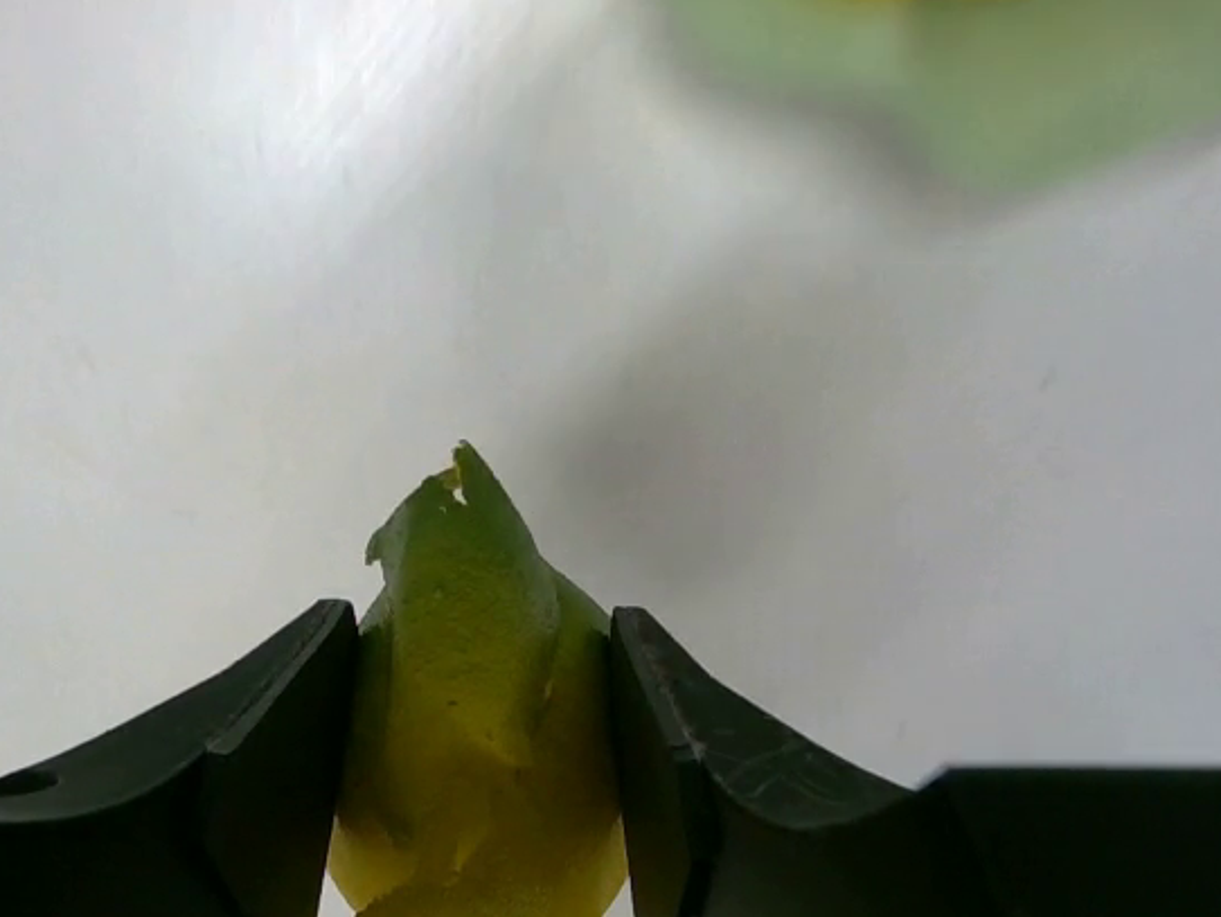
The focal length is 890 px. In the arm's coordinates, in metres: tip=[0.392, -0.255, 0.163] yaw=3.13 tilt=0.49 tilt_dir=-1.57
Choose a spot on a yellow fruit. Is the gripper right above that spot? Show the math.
Yellow fruit: at (476, 848)
Going straight down, the gripper lands at: (480, 623)
Error right in the picture ≈ 0.001 m
Error up in the picture ≈ -0.011 m
Picture right, in the arm's axes = (cos(yaw), sin(yaw)) = (cos(3.13), sin(3.13)) = (-1.000, 0.012)
Picture up, in the arm's axes = (-sin(yaw), cos(yaw)) = (-0.012, -1.000)
Move = error right × picture right + error up × picture up = 0.001 × (-1.000, 0.012) + (-0.011) × (-0.012, -1.000) = (-0.001, 0.011) m
New position = tip + move = (0.392, -0.255) + (-0.001, 0.011) = (0.391, -0.244) m
Distance to move = √((-0.001)² + 0.011²) = 0.011 m
Lined up (within 0.02 m)? 0.011 < 0.02, so yes
